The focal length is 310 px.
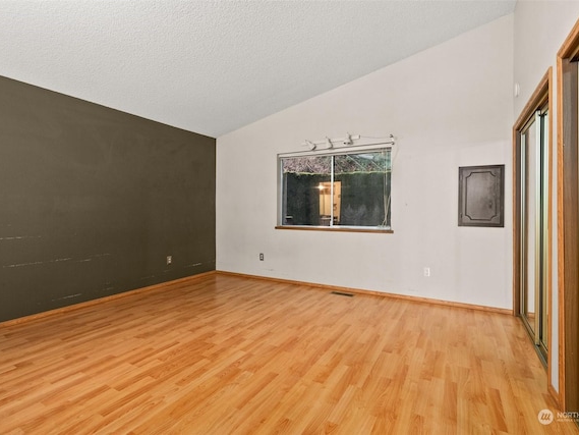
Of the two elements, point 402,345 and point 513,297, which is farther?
point 513,297

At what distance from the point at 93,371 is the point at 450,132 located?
170 inches

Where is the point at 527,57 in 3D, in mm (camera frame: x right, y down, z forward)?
(2059, -1383, 2729)

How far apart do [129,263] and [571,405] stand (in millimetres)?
4539

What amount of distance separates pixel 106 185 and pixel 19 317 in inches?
66.4

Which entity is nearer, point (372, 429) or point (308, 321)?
point (372, 429)

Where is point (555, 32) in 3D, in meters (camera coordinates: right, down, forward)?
(1.62, -1.13, 1.92)

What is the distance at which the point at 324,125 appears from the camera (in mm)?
4717

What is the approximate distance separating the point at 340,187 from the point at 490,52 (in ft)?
7.88

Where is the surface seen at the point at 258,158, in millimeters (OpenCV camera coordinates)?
(-517, -996, 5298)

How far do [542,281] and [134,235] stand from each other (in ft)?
15.0

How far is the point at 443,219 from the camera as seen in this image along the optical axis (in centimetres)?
390

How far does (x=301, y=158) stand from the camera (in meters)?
5.06

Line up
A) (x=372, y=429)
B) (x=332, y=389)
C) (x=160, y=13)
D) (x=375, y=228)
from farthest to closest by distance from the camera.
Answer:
(x=375, y=228) → (x=160, y=13) → (x=332, y=389) → (x=372, y=429)

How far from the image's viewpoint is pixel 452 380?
213 centimetres

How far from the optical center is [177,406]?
182cm

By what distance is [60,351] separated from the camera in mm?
2549

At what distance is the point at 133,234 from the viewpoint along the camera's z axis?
4344 millimetres

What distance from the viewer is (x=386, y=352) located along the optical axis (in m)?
2.55

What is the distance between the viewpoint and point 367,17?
10.3 feet

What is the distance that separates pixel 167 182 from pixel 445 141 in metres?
3.93

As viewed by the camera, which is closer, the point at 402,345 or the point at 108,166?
the point at 402,345

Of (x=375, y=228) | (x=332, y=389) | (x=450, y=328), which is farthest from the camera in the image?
(x=375, y=228)
